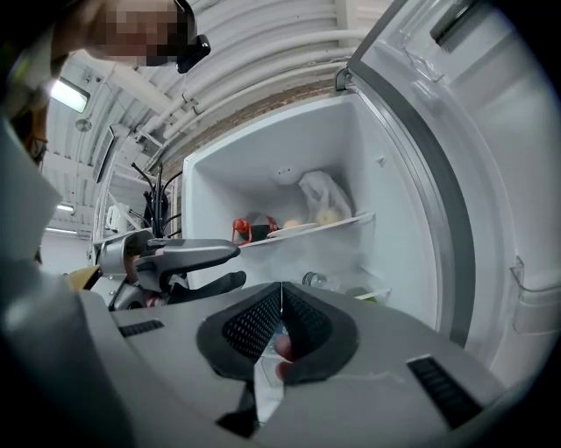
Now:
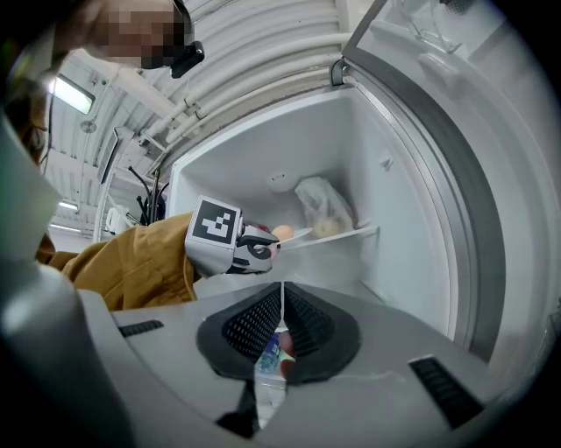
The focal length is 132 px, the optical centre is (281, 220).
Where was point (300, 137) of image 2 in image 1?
[305, 136]
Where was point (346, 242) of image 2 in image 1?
[345, 229]
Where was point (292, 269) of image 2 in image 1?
[296, 256]
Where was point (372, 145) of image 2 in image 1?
[369, 145]
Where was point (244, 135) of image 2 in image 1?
[257, 134]
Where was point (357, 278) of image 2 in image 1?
[355, 262]
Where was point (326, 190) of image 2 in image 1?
[327, 183]
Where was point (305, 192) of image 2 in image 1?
[308, 184]
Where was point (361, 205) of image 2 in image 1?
[359, 196]
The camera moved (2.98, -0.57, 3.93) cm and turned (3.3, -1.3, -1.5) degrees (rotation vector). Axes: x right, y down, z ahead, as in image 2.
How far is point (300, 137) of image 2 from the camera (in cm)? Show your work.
Match in image 1: (305, 136)
Lens distortion: too large to triangulate
Depth by eye ≈ 25.8 cm
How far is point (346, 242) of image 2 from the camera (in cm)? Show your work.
Match in image 1: (345, 229)
Lens distortion: small
Corrected for the turn = (345, 229) rotated by (-3.3, 1.3, 1.5) degrees = (349, 239)
Shift in x = 349 - 346 = 3 px, too small to triangulate
Depth by eye ≈ 50.6 cm
